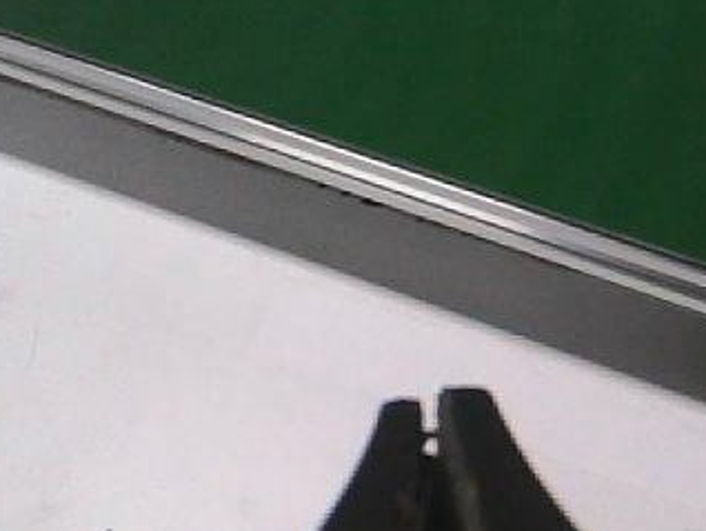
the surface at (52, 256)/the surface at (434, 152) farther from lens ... the surface at (52, 256)
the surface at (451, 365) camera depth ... 35.3 centimeters
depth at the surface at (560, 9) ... 33.9 centimeters
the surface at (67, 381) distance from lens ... 35.5 centimeters
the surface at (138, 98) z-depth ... 33.2 centimeters
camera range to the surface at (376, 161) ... 31.1 centimeters
